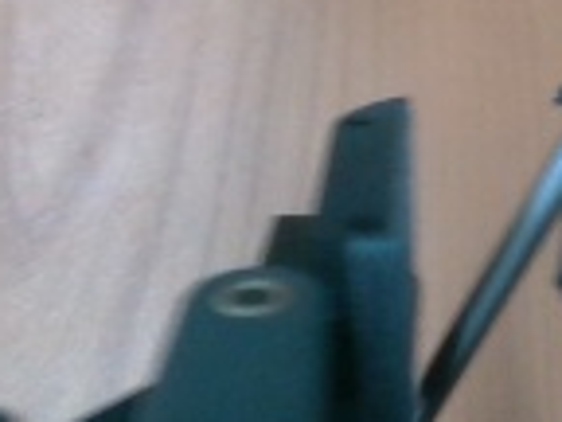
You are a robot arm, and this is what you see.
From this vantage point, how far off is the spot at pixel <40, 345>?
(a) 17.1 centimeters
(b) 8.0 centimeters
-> a
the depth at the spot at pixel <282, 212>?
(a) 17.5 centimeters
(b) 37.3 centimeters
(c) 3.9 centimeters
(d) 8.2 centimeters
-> a
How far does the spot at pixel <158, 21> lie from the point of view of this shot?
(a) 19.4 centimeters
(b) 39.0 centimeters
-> a
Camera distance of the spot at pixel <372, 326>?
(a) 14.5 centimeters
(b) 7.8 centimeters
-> b
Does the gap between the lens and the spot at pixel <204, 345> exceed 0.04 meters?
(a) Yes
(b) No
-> a
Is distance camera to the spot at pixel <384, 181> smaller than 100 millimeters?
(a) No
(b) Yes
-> b
